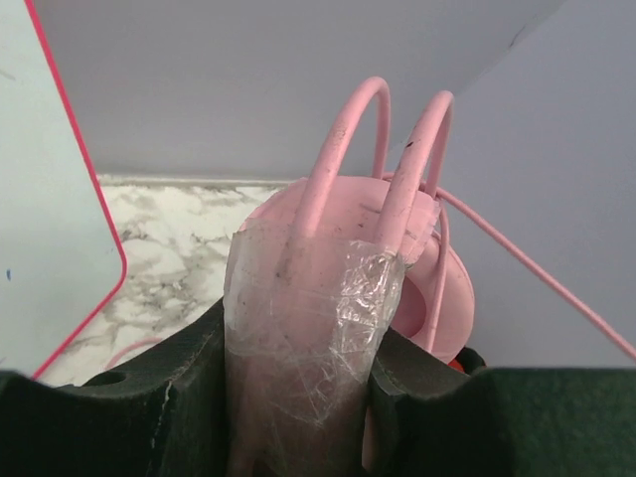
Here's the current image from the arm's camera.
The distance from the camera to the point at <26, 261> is 318 millimeters.
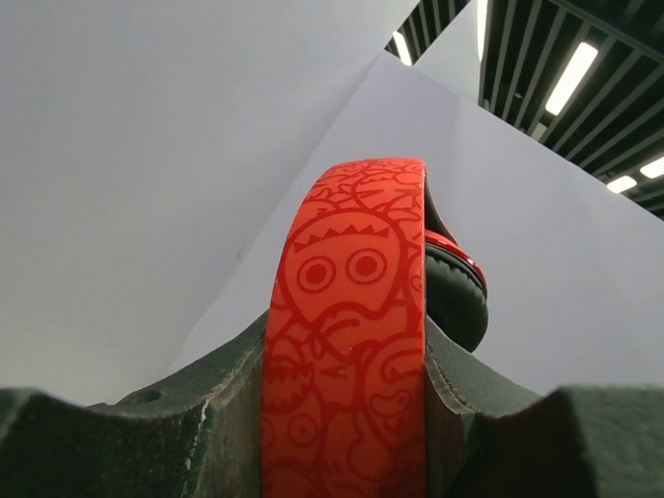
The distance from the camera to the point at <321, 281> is 108 millimeters.
